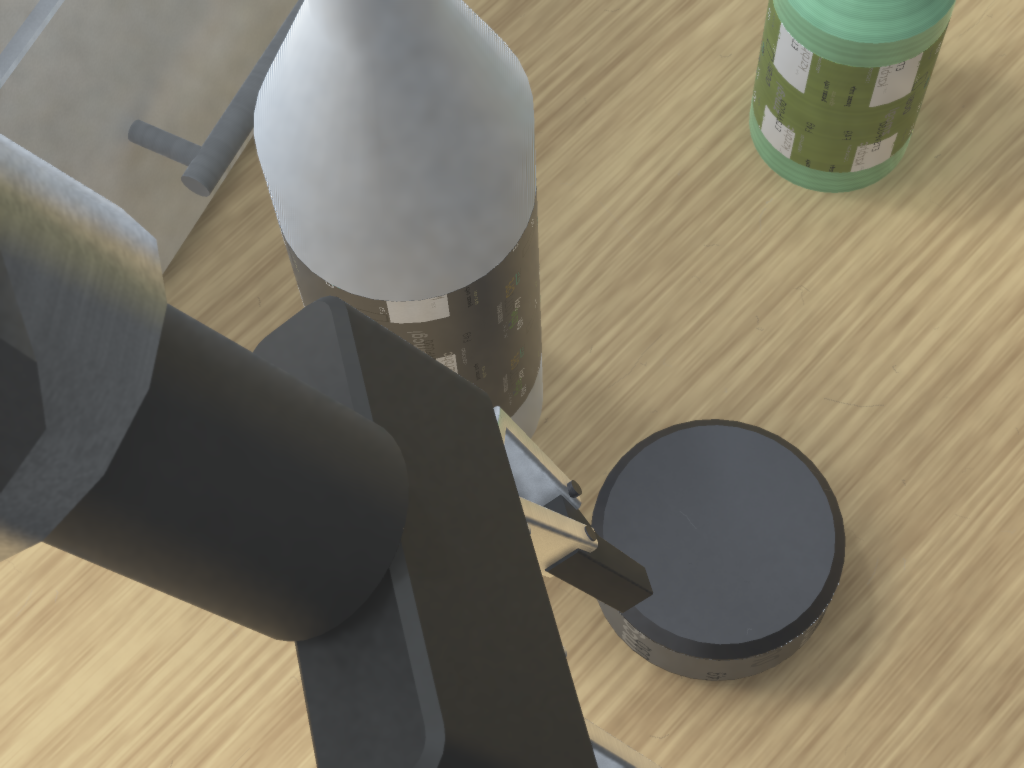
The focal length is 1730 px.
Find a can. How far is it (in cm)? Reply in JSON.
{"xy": [722, 547], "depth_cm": 57.2}
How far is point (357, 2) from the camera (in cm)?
39.6
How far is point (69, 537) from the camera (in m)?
0.302
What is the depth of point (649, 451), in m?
0.586
